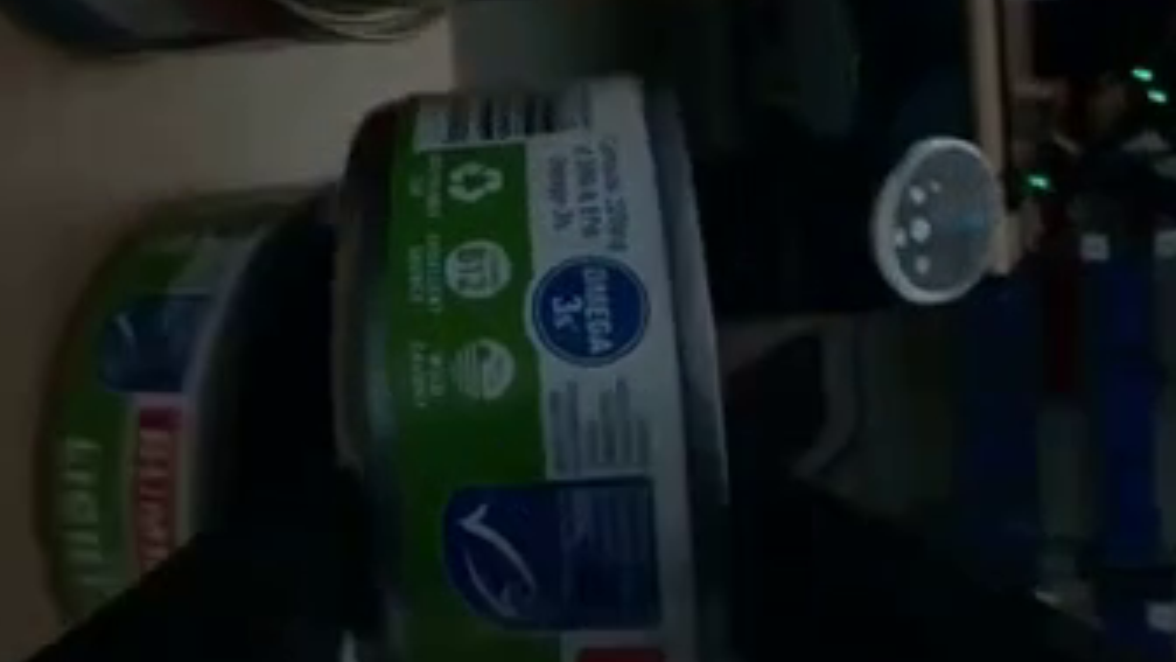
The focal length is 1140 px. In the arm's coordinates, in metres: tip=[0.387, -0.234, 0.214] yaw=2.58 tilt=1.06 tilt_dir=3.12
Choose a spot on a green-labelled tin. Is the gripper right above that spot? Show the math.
Green-labelled tin: pixel (533, 453)
Where the gripper would land: (156, 477)
Gap right in the image: about -0.013 m, ignoring height (the point only appears right of the landing spot because of the viewpoint)
Gap up in the image: about 0.004 m
Image right, in the arm's axes = (cos(yaw), sin(yaw)) = (cos(2.58), sin(2.58)) = (-0.846, 0.533)
Image up, in the arm's axes = (-sin(yaw), cos(yaw)) = (-0.533, -0.846)
Move = gap right * image right + gap up * image up = -0.013 * (-0.846, 0.533) + 0.004 * (-0.533, -0.846) = (0.009, -0.010) m
Goal = tip + move = (0.387, -0.234) + (0.009, -0.010) = (0.396, -0.244) m
Distance to move = sqrt(0.009^2 + (-0.010)^2) = 0.013 m
Lined up (within 0.02 m)? 0.013 < 0.02, so yes
